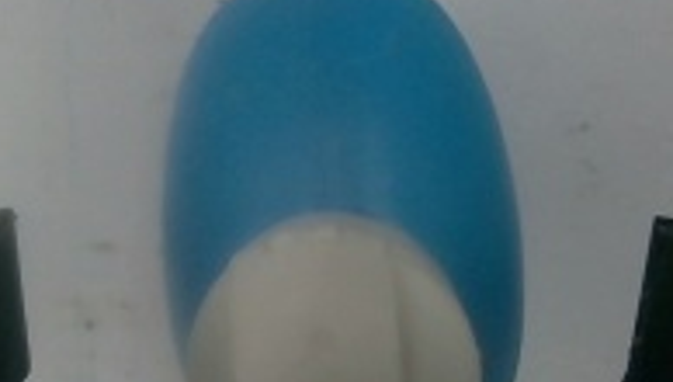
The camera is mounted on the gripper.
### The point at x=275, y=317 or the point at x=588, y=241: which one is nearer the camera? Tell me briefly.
It looks like the point at x=275, y=317 is nearer.

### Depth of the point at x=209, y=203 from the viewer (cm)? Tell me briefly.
Looks like 9.6 cm.

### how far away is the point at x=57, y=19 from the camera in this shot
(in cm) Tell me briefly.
It's 26.2 cm away.

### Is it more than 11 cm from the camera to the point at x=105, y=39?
yes

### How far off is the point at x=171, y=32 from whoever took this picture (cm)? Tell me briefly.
Roughly 26.2 cm.

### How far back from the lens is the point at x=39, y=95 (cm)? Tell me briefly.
The depth is 26.7 cm.

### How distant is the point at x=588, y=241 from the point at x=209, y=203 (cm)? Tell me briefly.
roughly 20.3 cm

